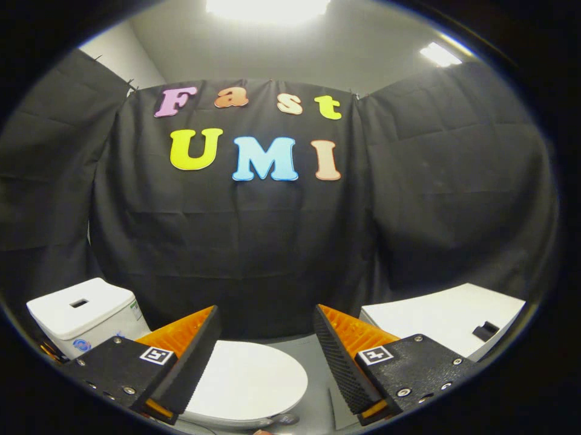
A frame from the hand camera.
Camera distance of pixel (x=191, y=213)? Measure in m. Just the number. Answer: 0.996
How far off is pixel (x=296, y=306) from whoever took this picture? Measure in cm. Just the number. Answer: 111.2
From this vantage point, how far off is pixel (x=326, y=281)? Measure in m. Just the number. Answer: 1.178
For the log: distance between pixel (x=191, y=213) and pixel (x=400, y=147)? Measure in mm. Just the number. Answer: 1293
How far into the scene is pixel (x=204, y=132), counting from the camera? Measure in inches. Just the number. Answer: 41.9
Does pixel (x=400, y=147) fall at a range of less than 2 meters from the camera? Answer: Yes.
